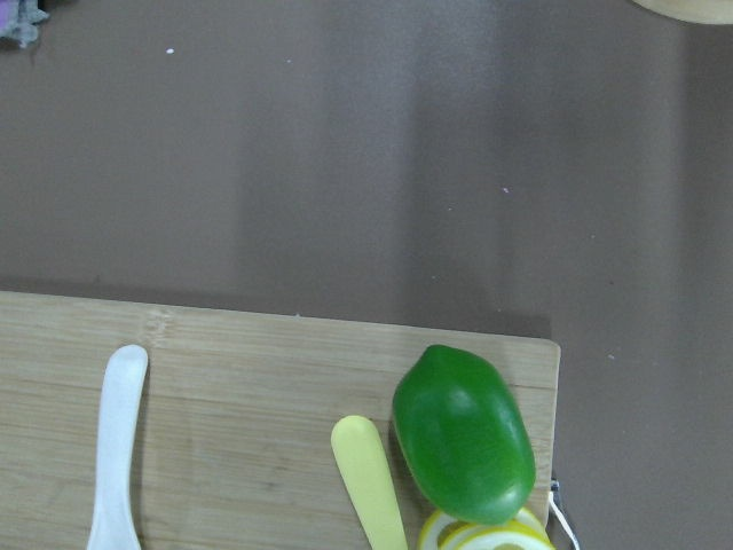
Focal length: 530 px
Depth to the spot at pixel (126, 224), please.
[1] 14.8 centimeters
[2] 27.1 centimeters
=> 2
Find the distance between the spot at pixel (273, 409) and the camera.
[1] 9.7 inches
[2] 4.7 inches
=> 1
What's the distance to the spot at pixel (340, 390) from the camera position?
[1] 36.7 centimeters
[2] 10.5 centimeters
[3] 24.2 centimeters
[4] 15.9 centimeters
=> 3
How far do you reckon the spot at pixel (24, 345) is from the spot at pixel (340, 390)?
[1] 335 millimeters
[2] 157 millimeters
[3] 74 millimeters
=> 2
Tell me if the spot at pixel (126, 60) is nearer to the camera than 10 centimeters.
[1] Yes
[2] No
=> 2
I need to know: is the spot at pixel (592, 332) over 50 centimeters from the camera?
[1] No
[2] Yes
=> 1
